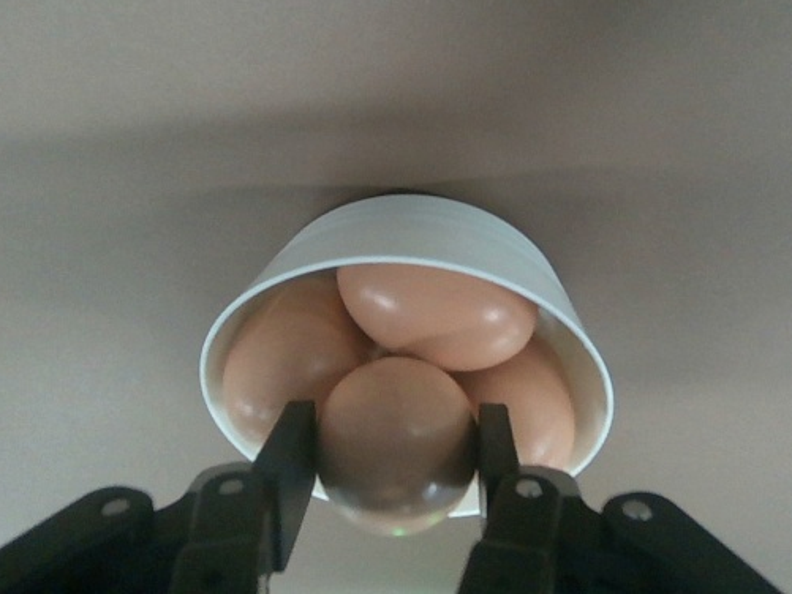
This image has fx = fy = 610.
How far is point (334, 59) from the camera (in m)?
0.17
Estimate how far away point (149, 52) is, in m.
0.17
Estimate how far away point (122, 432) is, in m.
0.28
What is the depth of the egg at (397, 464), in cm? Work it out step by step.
True span ≈ 4.1 cm
Edge pixels: (393, 357), (400, 534)
Span in the image = √((400 − 393)² + (534 − 357)²) = 177 px
Depth = focal length × true span ÷ span in the image = 610 × 4.1 ÷ 177 = 14.1 cm
